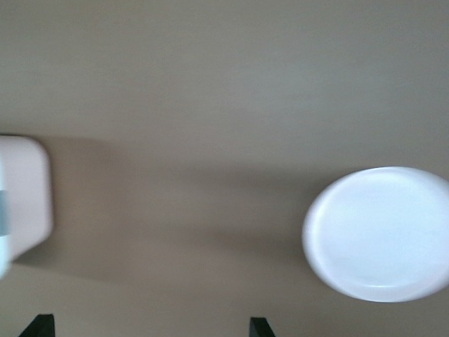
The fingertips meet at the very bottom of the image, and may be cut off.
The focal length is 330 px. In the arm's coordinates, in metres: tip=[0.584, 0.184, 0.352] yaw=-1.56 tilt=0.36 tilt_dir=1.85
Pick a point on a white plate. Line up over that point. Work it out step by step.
White plate: pixel (375, 231)
Where the gripper would land: (249, 195)
Error right in the picture ≈ 0.170 m
Error up in the picture ≈ -0.041 m
Picture right, in the arm's axes = (cos(yaw), sin(yaw)) = (cos(-1.56), sin(-1.56)) = (0.011, -1.000)
Picture up, in the arm's axes = (-sin(yaw), cos(yaw)) = (1.000, 0.011)
Move = error right * picture right + error up * picture up = 0.170 * (0.011, -1.000) + (-0.041) * (1.000, 0.011) = (-0.039, -0.170) m
Goal = tip + move = (0.584, 0.184) + (-0.039, -0.170) = (0.545, 0.014) m
Distance to move = sqrt((-0.039)^2 + (-0.170)^2) = 0.174 m
Already lined up (within 0.02 m)? 0.174 >= 0.02, so no
